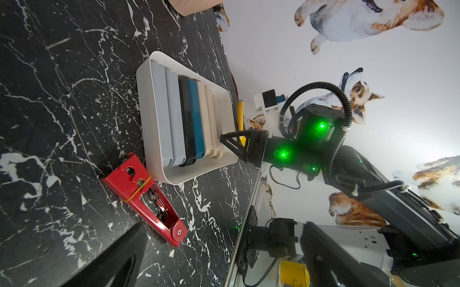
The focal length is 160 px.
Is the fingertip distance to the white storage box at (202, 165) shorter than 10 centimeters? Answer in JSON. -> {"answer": false}
